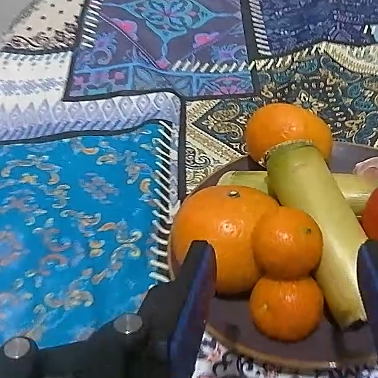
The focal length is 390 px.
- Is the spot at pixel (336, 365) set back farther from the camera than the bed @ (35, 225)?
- no
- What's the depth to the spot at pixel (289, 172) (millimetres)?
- It's about 209 millimetres away.
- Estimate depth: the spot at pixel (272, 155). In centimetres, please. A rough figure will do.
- The camera is 22 centimetres from the spot at pixel (272, 155).
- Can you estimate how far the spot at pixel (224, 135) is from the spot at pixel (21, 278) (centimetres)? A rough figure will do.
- Best guess: 21 centimetres.
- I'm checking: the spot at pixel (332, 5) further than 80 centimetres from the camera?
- no
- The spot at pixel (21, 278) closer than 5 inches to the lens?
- no
